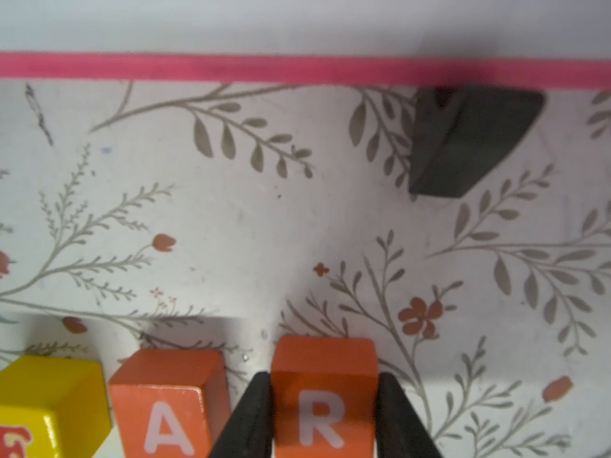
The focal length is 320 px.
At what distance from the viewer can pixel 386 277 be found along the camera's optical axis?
0.092 meters

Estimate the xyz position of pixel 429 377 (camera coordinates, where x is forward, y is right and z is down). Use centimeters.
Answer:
(9.9, 3.9, 4.3)

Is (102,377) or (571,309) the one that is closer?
(571,309)

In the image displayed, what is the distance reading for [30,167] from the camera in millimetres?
97

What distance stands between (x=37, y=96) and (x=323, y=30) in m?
0.081

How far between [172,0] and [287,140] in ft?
0.137

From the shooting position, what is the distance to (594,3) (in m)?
0.066

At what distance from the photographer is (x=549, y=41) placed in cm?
7.0

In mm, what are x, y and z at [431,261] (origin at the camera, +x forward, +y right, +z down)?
(89, 36, 9)

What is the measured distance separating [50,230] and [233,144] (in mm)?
64

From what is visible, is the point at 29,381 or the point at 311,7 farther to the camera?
the point at 29,381

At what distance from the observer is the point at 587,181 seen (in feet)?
0.254

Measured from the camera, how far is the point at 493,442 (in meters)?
0.103

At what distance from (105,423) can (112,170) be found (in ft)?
0.277

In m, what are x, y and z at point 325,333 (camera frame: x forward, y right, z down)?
(0.100, 0.006, 0.030)

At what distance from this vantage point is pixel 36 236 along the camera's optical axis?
4.08 inches

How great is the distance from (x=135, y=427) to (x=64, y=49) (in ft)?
0.334

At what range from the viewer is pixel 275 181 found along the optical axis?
0.089 metres

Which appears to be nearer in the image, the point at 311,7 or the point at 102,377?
the point at 311,7

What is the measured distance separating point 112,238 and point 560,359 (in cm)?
14.0

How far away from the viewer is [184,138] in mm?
89
